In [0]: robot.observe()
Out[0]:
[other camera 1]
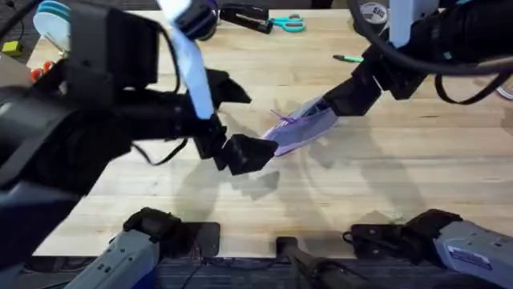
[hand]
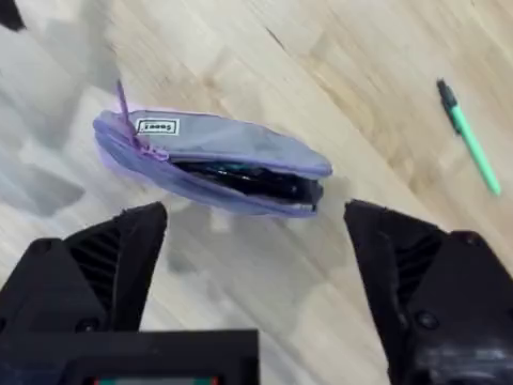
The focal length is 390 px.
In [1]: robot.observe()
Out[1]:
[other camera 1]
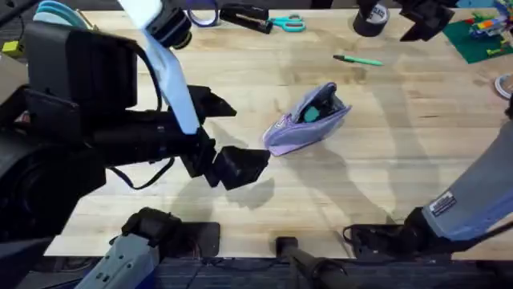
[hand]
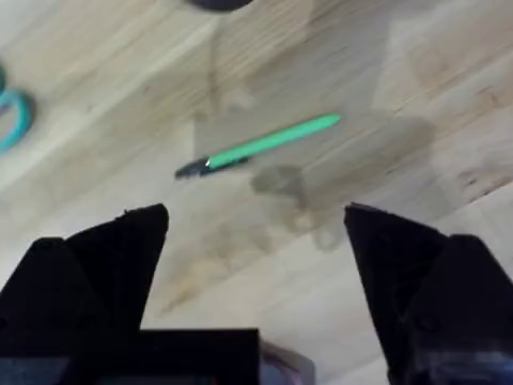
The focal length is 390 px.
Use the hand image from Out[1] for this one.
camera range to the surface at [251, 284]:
36.2 centimeters.
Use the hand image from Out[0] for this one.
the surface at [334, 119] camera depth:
42.6 centimeters.
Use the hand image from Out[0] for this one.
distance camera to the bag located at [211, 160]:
32.4 centimeters.
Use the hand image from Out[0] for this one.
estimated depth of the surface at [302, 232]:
43.1 centimeters.
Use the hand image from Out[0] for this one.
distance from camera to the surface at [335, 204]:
43.3 centimeters.
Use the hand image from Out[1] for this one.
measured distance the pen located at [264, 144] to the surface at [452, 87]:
15.2 centimeters.
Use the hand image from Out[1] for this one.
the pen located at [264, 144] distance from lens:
32.2 centimeters.
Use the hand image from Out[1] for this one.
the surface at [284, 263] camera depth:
35.3 centimeters.
